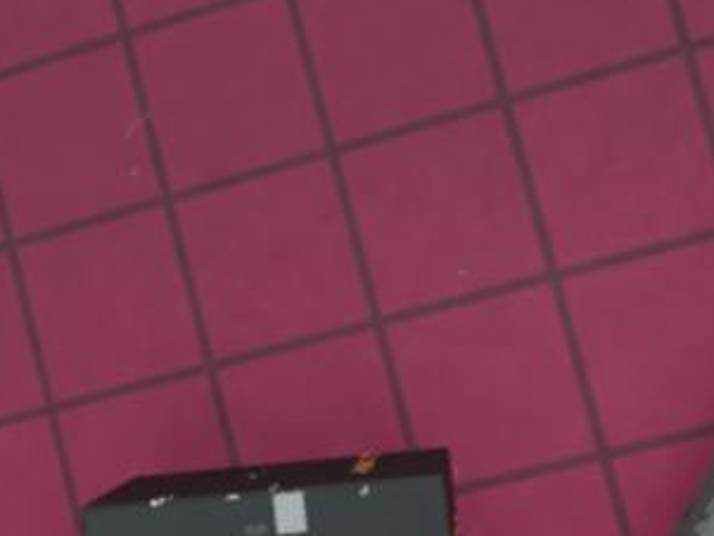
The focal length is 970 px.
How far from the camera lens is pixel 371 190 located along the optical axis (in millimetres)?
224

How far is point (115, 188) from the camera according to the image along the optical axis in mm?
232

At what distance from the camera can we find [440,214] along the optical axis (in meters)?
0.222

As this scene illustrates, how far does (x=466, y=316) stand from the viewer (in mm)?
221

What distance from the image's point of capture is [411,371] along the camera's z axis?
8.75 inches

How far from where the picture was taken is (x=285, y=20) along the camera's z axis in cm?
22.7

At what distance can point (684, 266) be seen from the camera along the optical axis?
214 millimetres

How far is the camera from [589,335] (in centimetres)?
21.7
